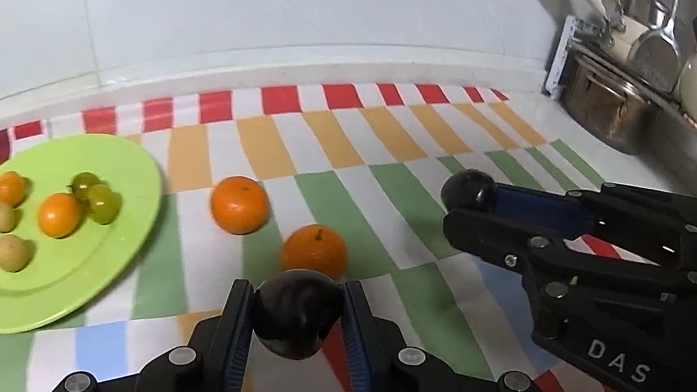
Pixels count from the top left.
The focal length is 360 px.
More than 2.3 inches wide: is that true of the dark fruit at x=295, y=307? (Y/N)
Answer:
N.
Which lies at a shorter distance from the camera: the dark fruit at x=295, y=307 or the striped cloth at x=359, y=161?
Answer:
dark fruit
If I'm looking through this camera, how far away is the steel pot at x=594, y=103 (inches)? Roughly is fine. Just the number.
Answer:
16
